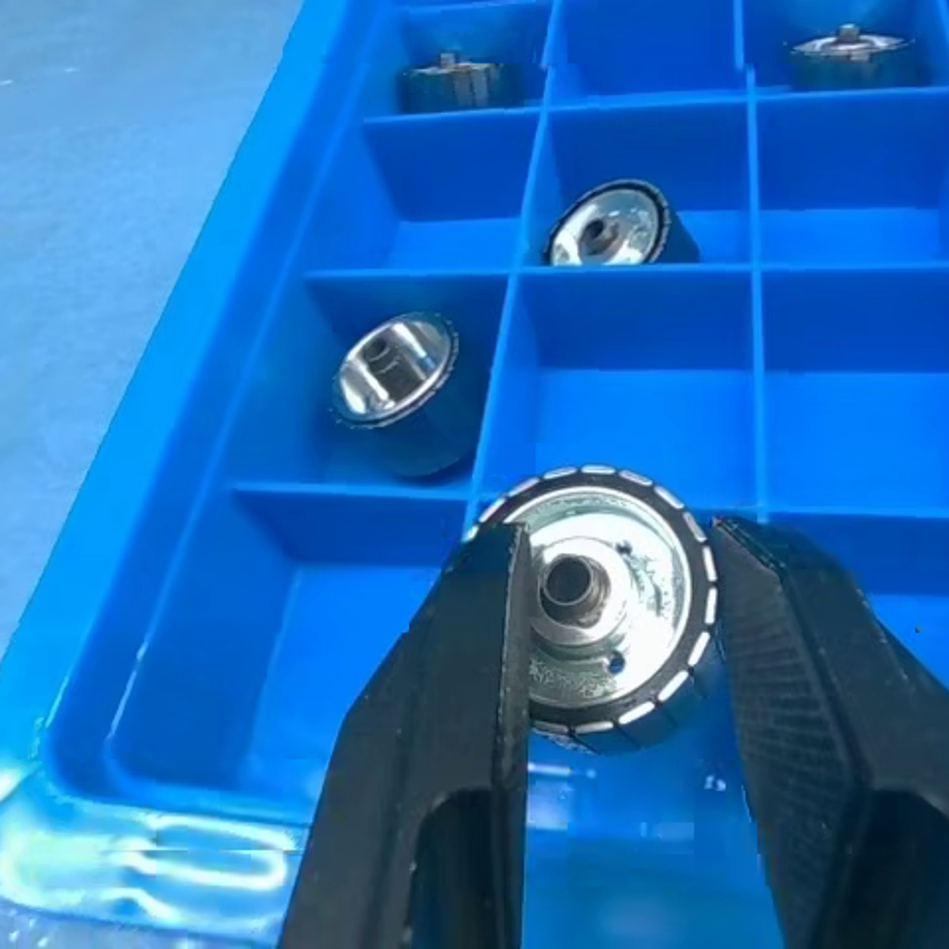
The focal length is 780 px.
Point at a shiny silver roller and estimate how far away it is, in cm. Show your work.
Position in the image: (625, 657)
Endpoints: (567, 470), (655, 740)
Span in pixels = √((655 - 567)² + (740 - 470)²) = 284 px
Real span ≈ 3.8 cm
Distance = focal length · real span / span in pixels = 780 · 3.8 / 284 = 10.4 cm
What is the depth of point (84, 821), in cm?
10.3
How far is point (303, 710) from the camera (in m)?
0.15
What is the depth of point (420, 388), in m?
0.16
